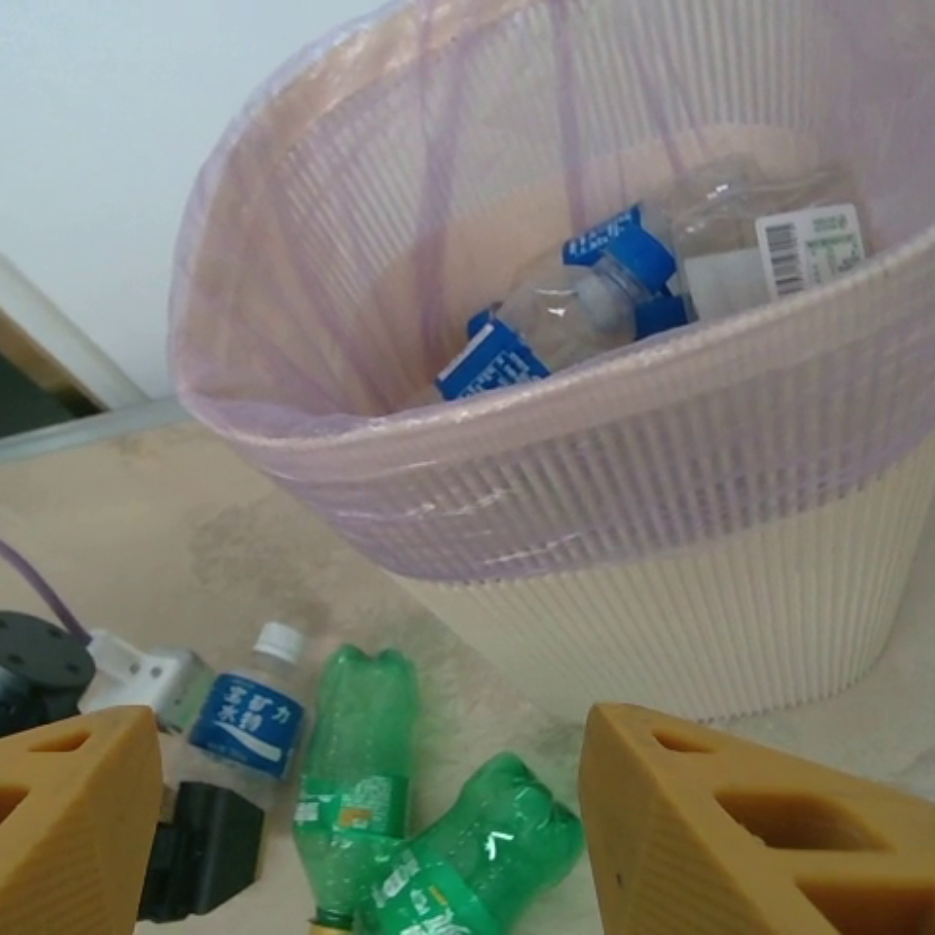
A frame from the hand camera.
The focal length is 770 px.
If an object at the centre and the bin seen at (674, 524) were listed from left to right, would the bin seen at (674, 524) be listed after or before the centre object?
After
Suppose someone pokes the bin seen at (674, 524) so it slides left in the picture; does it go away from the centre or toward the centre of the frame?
Toward the centre
